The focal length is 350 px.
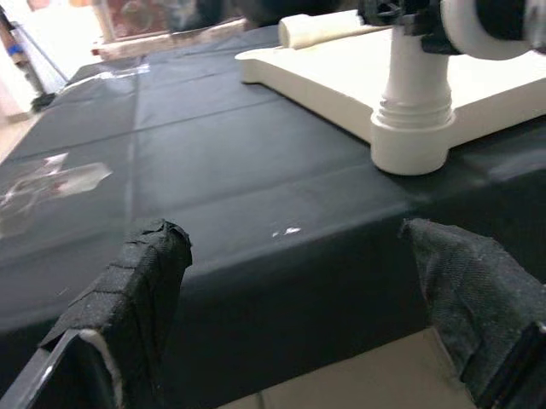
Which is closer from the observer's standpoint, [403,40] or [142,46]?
[403,40]

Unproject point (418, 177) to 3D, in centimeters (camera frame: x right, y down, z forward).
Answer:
(9.6, -1.8, 23.9)

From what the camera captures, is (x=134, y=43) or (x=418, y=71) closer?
(x=418, y=71)

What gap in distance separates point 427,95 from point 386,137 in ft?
0.116

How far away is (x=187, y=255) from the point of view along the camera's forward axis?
0.101 metres

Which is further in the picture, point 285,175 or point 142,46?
point 142,46

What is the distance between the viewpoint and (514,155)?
0.794 feet

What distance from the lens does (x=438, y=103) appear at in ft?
0.688

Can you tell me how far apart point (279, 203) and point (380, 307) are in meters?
0.091

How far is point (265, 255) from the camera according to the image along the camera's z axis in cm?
19.5

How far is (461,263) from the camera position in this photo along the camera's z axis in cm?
7.9

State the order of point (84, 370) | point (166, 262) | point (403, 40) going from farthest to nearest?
1. point (403, 40)
2. point (166, 262)
3. point (84, 370)

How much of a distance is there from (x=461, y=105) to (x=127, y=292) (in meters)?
0.245

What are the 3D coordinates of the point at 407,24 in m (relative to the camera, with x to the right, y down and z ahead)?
(0.065, -0.089, 0.174)

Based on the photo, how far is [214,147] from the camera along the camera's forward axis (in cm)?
33.5

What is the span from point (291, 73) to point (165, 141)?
0.160 m

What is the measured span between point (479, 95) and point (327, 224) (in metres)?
0.148

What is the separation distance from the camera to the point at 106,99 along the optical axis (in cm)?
54.5

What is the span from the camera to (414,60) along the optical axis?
0.194 meters

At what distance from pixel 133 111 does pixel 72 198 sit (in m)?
0.225

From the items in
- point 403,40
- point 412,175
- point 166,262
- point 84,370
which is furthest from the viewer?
point 412,175

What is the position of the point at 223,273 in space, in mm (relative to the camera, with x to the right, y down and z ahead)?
(-28, 37, 188)

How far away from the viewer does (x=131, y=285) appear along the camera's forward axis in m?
0.070
